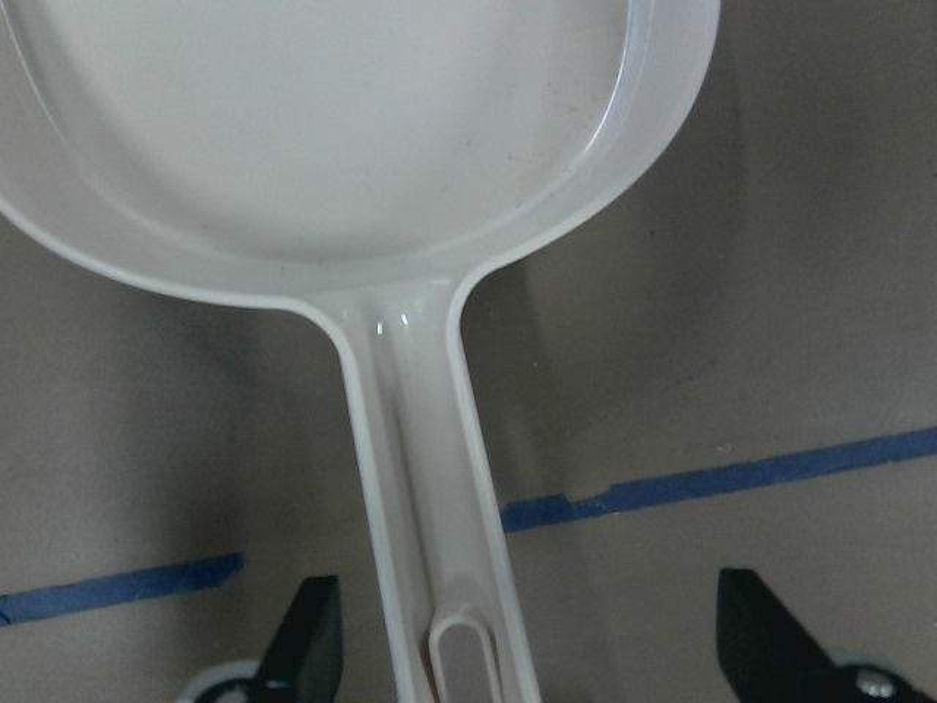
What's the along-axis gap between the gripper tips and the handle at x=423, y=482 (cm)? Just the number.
0.6
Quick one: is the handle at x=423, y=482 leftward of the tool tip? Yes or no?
Yes.
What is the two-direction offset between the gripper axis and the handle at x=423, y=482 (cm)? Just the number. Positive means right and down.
(-2.4, -2.6)
